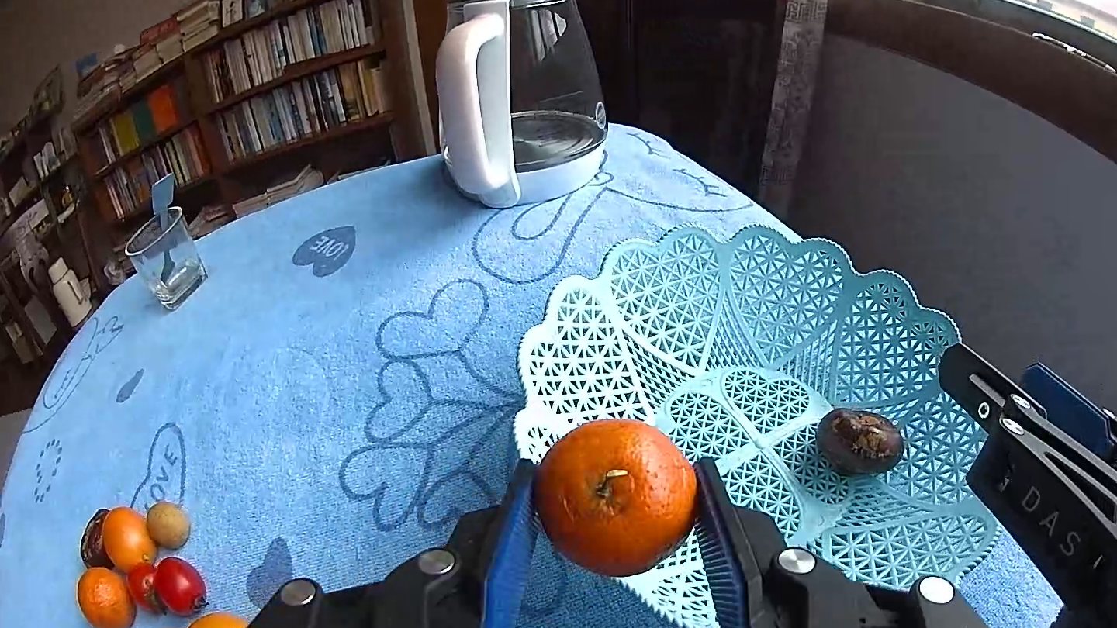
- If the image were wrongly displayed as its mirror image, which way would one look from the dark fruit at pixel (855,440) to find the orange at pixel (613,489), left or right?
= right
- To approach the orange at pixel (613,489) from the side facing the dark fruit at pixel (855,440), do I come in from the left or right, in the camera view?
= right
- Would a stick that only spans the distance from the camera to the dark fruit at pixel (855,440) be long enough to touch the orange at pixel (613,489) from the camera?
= yes
